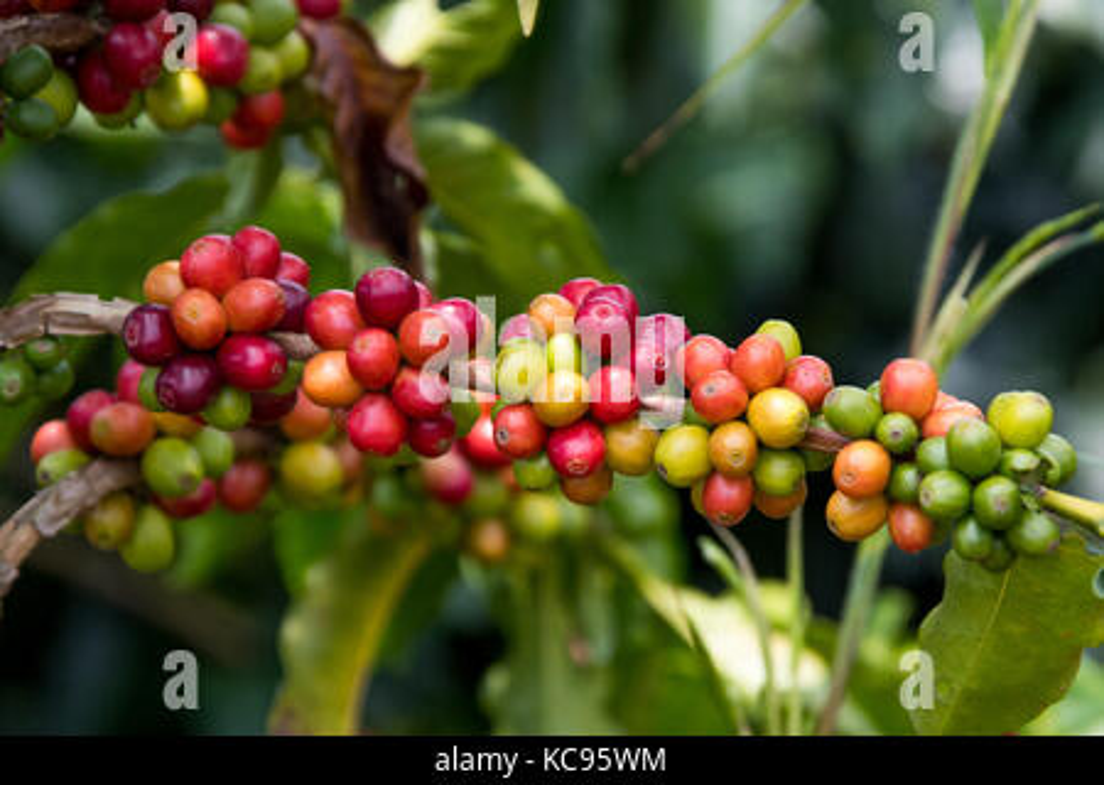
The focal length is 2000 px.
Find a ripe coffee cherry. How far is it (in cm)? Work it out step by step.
Location: (251, 361)
Edges: (219, 354), (285, 371)
Size in the image = √((285 − 219)² + (371 − 354)²) = 68 px
True size ≈ 1.4 cm
Depth = focal length × true size / size in the image = 2000 × 1.4 / 68 = 41.2 cm
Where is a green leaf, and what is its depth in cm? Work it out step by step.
Location: (342, 626)
Edges: (295, 732), (381, 536)
Size in the image = √((381 − 295)² + (732 − 536)²) = 214 px
True size ≈ 6.3 cm
Depth = focal length × true size / size in the image = 2000 × 6.3 / 214 = 58.9 cm
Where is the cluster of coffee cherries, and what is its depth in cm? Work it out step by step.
Location: (945, 467)
Edges: (828, 423), (1061, 484)
Size in the image = √((1061 − 828)² + (484 − 423)²) = 241 px
True size ≈ 4.8 cm
Depth = focal length × true size / size in the image = 2000 × 4.8 / 241 = 39.8 cm
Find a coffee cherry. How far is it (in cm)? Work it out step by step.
Location: (150, 543)
Edges: (143, 570), (155, 509)
Size in the image = √((155 − 143)² + (570 − 509)²) = 62 px
True size ≈ 1.5 cm
Depth = focal length × true size / size in the image = 2000 × 1.5 / 62 = 48.4 cm
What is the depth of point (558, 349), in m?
0.407
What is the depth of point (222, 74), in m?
0.482
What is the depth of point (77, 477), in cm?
44.9
